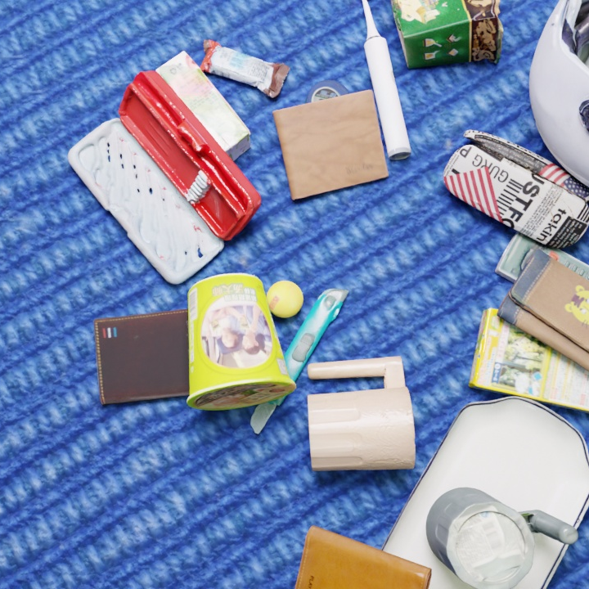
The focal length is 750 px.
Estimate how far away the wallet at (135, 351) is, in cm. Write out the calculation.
Edge pixels: (141, 314), (141, 401)
Actual size ≈ 9.4 cm
Size in pixels = 401 - 314 = 87 px
Depth = focal length · actual size / size in pixels = 750 · 9.4 / 87 = 81.0 cm
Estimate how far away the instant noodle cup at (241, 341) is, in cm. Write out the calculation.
Edge pixels: (237, 273), (237, 408)
Actual size ≈ 14.1 cm
Size in pixels = 408 - 273 = 135 px
Depth = focal length · actual size / size in pixels = 750 · 14.1 / 135 = 78.3 cm
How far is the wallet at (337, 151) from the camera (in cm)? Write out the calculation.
Edge pixels: (282, 156), (381, 134)
Actual size ≈ 11.3 cm
Size in pixels = √((381 - 282)² + (156 - 134)²) = 101 px
Depth = focal length · actual size / size in pixels = 750 · 11.3 / 101 = 83.9 cm
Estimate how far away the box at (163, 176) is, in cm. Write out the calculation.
Edge pixels: (125, 88), (244, 227)
Actual size ≈ 20.1 cm
Size in pixels = √((244 - 125)² + (227 - 88)²) = 183 px
Depth = focal length · actual size / size in pixels = 750 · 20.1 / 183 = 82.4 cm
